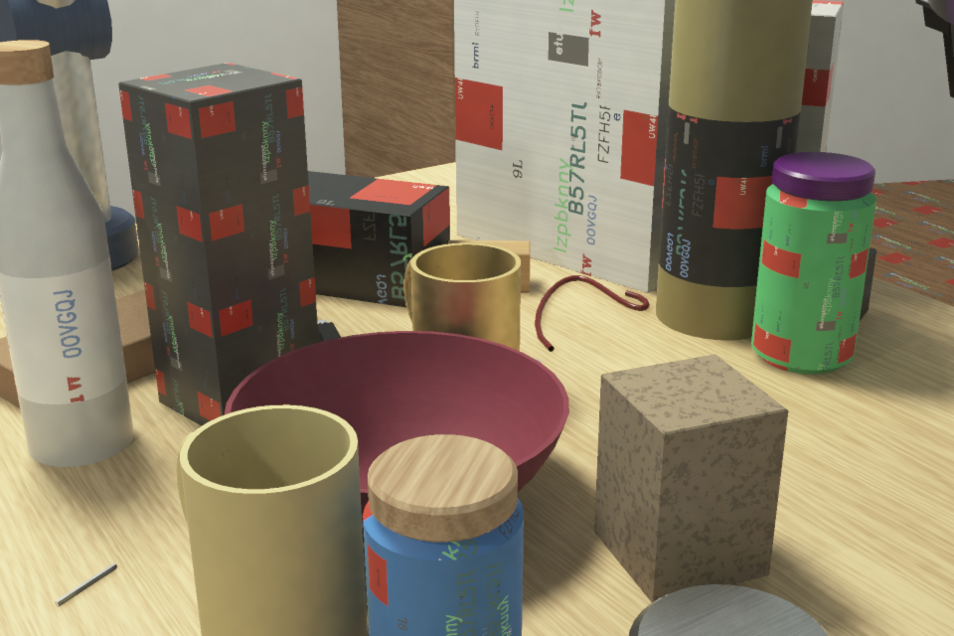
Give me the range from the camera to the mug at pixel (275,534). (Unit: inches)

Its depth is about 17.8 inches.

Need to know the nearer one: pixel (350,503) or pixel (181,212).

Pixel (350,503) is closer to the camera.

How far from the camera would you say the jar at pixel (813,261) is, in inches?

28.6 inches or so.

